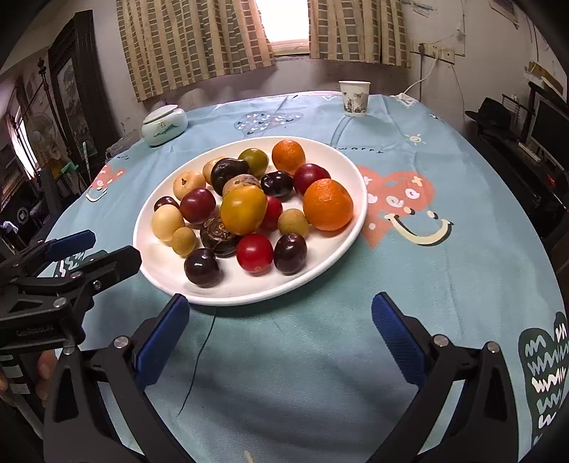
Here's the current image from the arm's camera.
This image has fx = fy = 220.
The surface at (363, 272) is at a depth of 173 millimeters.
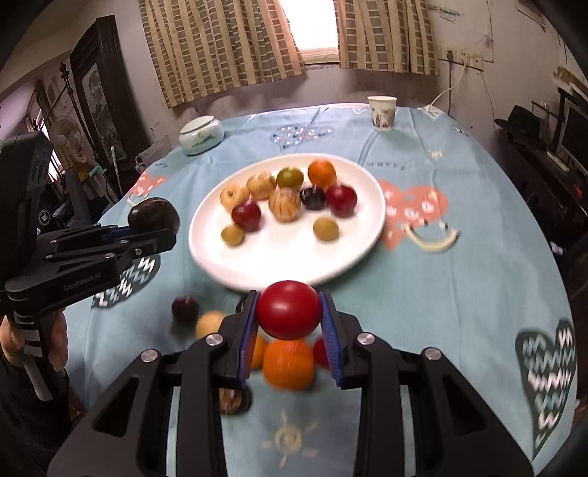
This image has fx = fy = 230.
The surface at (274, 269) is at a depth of 246 millimeters.
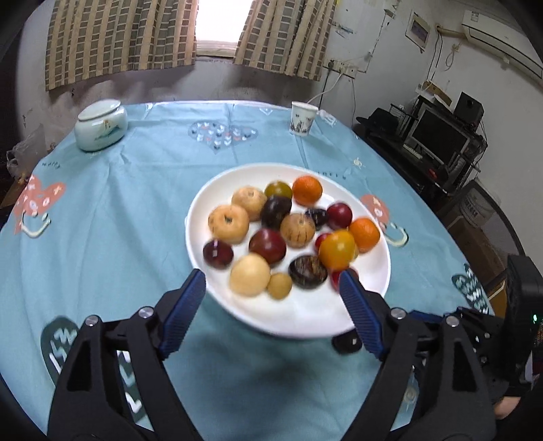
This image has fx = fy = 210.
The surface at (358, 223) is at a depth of 252 millimeters.
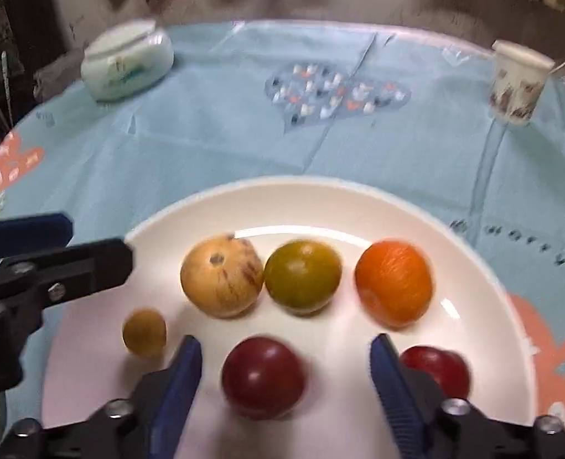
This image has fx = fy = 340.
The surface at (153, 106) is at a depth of 374 millimeters.
